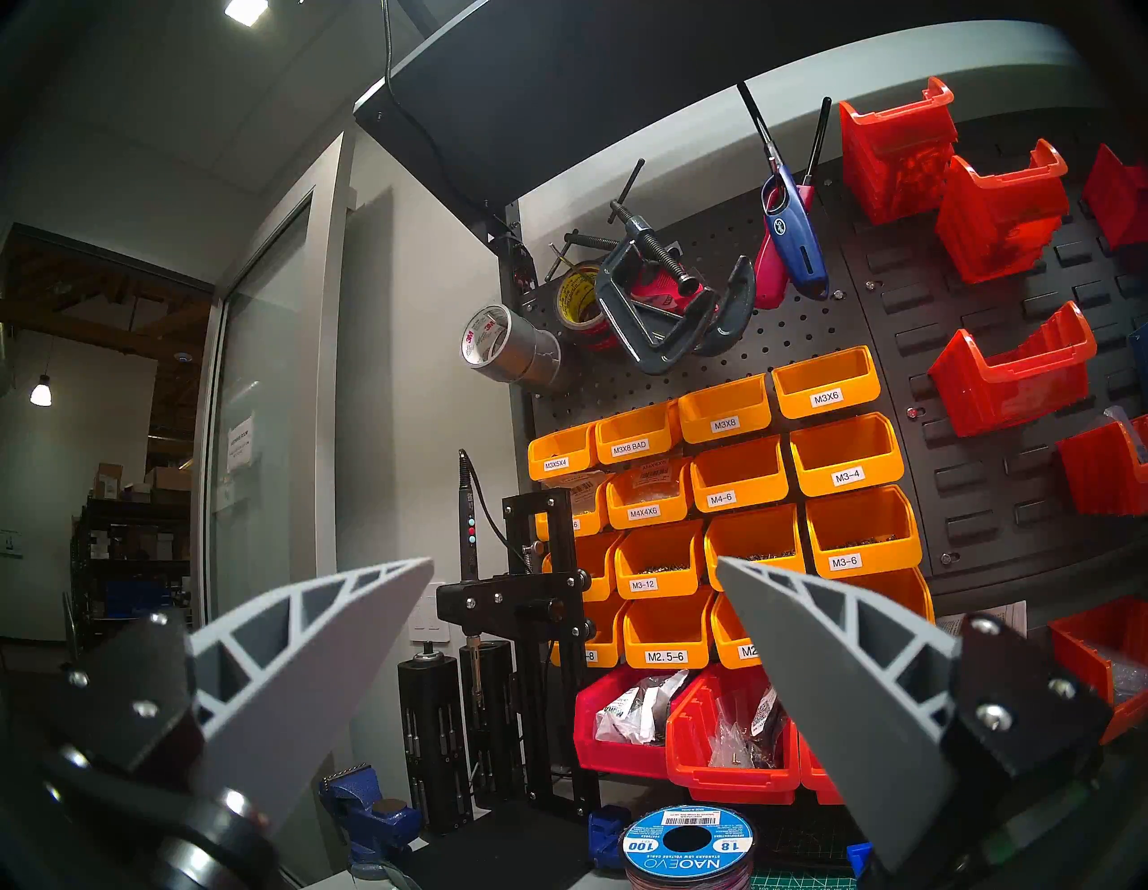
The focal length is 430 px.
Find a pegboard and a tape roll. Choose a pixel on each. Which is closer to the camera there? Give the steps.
Pegboard: at (990, 502), depth ≈ 36.4 cm
Tape roll: at (504, 347), depth ≈ 51.4 cm
Depths: 36.4 < 51.4
Closer: pegboard
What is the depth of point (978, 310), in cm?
38.5
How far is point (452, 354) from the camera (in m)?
0.956
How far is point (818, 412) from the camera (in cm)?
39.5
